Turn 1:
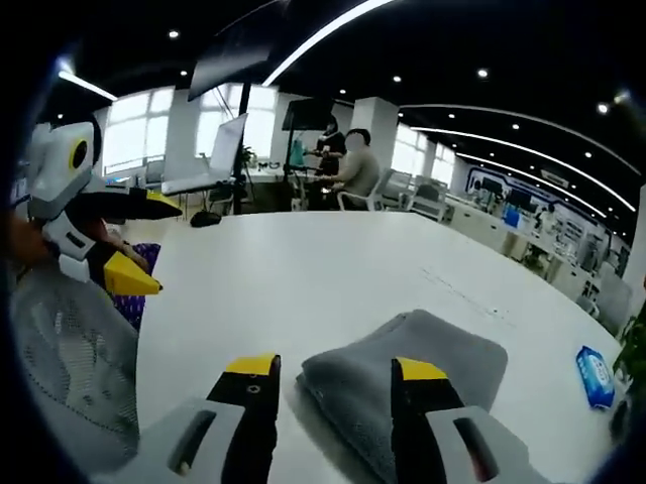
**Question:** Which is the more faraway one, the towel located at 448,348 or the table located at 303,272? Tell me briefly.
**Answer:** The table, by depth.

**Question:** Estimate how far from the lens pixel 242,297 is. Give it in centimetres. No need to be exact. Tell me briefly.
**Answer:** About 30 centimeters.

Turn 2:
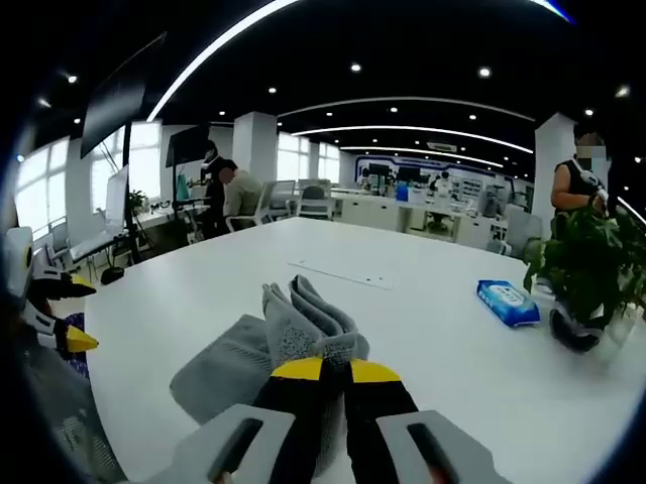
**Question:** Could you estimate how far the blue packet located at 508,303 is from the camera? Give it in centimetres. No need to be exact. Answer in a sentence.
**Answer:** It's 33 centimeters away.

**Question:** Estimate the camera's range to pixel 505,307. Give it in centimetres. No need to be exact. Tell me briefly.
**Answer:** Roughly 33 centimeters.

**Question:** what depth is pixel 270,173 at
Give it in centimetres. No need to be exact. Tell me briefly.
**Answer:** Approximately 403 centimeters.

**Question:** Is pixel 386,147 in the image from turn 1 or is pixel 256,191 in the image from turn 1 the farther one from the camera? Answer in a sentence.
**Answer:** Pixel 386,147 in the image from turn 1 lies farther out.

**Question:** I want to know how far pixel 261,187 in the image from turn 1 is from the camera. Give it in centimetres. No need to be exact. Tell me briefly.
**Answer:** Close to 209 centimeters.

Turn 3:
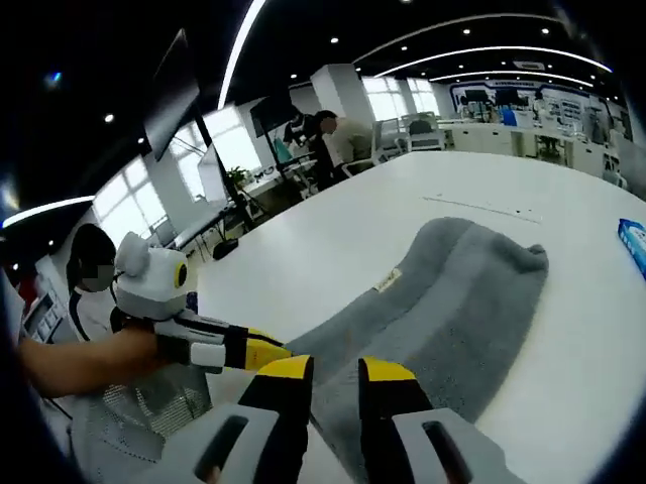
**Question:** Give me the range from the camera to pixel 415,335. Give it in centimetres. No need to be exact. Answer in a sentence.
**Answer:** That's 19 centimeters.

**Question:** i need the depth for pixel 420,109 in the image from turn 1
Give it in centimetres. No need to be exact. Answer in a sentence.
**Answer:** Pixel 420,109 in the image from turn 1 sits about 350 centimeters away.

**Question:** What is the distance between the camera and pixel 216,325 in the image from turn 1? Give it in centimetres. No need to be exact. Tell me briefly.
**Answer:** Roughly 23 centimeters.

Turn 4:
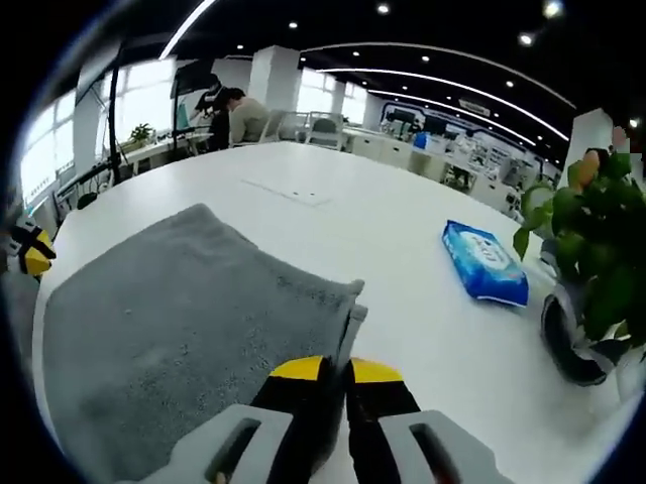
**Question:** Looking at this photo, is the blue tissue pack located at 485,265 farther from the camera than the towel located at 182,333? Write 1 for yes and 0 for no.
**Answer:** 1

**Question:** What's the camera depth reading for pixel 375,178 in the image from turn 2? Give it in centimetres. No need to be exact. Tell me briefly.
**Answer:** 529 centimeters, roughly.

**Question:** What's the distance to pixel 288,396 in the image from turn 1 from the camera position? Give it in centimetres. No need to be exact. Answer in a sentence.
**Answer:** It's 17 centimeters away.

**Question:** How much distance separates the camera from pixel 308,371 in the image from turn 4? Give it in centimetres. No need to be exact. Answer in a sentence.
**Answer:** It's 9 centimeters away.

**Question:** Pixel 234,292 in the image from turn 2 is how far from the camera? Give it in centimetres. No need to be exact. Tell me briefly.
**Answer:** Somewhere near 42 centimeters.

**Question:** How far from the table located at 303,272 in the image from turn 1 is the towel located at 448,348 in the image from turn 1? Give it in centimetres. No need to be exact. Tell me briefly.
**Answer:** About 28 centimeters.

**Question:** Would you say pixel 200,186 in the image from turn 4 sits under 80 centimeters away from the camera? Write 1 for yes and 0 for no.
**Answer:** 1

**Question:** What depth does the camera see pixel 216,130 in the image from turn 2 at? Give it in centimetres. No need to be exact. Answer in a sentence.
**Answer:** The depth is 350 centimeters.

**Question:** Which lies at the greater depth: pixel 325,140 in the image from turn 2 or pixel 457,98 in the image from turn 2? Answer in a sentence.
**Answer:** Pixel 325,140 in the image from turn 2 is more distant.

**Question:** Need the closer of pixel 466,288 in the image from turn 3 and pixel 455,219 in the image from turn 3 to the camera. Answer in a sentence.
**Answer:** Pixel 466,288 in the image from turn 3 is closer.

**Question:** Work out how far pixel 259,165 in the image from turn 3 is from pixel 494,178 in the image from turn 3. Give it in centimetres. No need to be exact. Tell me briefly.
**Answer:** About 417 centimeters, straight-line.

